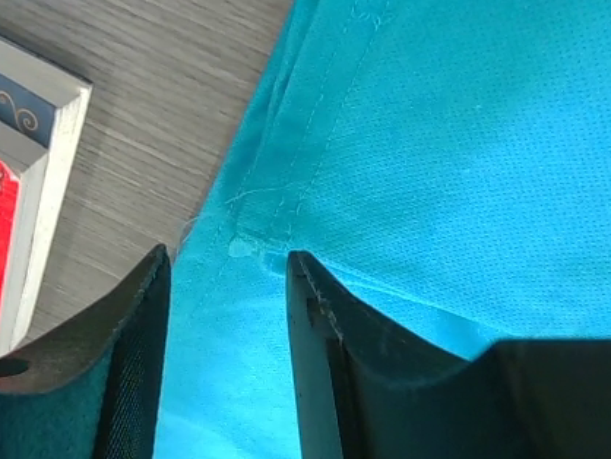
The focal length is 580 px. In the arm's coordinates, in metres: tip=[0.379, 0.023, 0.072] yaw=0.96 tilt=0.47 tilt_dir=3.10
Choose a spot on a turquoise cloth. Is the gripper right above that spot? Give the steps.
Turquoise cloth: pixel (475, 127)
Spot straight below the gripper: (271, 181)
Gap right in the picture ≈ 0.059 m
Gap up in the picture ≈ 0.027 m
Picture right, in the arm's axes = (cos(yaw), sin(yaw)) = (cos(0.96), sin(0.96)) = (0.574, 0.819)
Picture up, in the arm's axes = (-sin(yaw), cos(yaw)) = (-0.819, 0.574)
Move = gap right × picture right + gap up × picture up = 0.059 × (0.574, 0.819) + 0.027 × (-0.819, 0.574) = (0.012, 0.064) m
New position = tip + move = (0.379, 0.023) + (0.012, 0.064) = (0.391, 0.087) m
Length of the move = √(0.012² + 0.064²) = 0.065 m
Lined up (within 0.02 m)? 0.065 ≥ 0.02, so no
